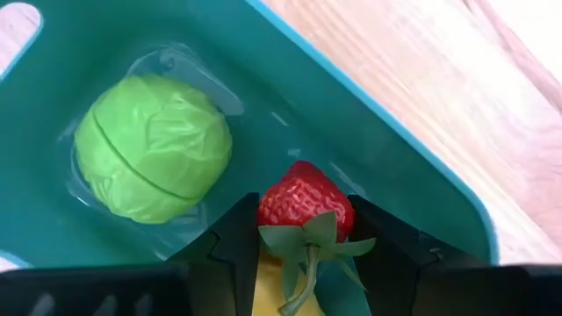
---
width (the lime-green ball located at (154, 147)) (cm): 4.5
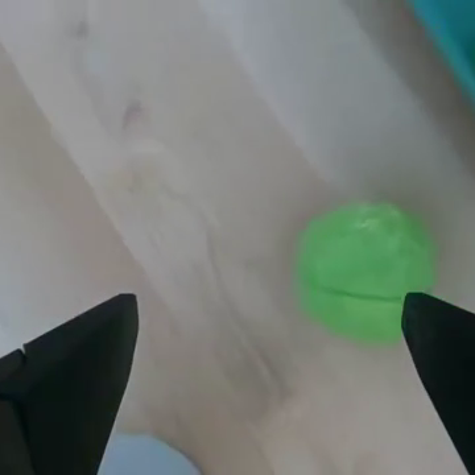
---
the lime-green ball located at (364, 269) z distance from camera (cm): 13.6
